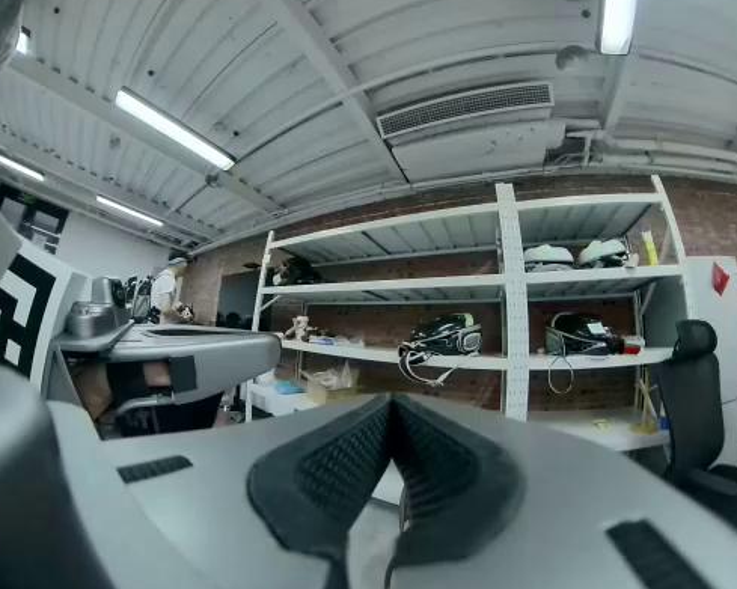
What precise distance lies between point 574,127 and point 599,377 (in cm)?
184.7

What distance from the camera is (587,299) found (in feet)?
3.951

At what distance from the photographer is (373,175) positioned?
2.376 m

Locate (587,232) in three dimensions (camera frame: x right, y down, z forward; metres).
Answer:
(1.501, -0.422, 1.123)

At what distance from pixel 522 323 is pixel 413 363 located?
0.569 meters

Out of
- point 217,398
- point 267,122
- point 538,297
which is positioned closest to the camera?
point 217,398

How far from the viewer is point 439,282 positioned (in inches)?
45.51

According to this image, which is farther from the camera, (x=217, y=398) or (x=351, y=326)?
(x=351, y=326)

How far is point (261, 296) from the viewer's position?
1937mm

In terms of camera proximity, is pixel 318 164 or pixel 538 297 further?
pixel 318 164

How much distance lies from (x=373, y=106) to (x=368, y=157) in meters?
0.616

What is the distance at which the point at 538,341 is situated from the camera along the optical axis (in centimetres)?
134.5

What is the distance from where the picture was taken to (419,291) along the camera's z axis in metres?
1.565

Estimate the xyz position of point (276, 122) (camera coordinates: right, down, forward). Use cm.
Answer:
(-87.4, -154.0, 170.8)

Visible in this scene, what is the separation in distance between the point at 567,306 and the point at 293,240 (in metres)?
2.215

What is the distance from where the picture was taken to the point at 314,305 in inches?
95.15

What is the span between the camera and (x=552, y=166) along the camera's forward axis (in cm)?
132.7

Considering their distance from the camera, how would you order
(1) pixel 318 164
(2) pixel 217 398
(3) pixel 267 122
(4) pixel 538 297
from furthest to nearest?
(1) pixel 318 164, (3) pixel 267 122, (4) pixel 538 297, (2) pixel 217 398

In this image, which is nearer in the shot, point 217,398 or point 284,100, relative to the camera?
point 217,398

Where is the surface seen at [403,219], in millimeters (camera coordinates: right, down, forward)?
(210, -468, 1348)

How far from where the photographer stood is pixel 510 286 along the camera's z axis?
0.977 m

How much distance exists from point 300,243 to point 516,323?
1.678 m

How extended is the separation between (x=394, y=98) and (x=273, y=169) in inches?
63.69
